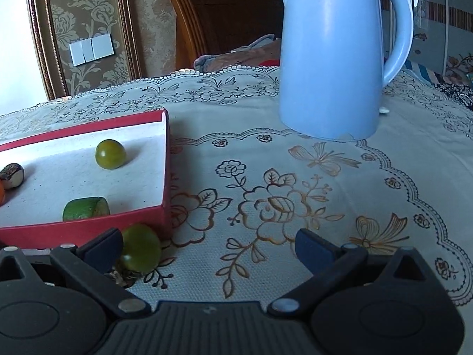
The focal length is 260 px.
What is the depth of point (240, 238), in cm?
18.7
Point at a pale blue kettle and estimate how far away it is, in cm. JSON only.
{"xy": [334, 69], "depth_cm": 26.0}
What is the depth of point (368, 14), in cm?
21.7
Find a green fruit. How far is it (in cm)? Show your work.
Pixel: (110, 152)
Opposite edges: (110, 139), (110, 169)
Span in pixels = 169 − 139 = 30 px
Physical span ≈ 3.2 cm
Depth = focal length × physical span / span in pixels = 260 × 3.2 / 30 = 27.7 cm
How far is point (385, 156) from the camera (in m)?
0.25
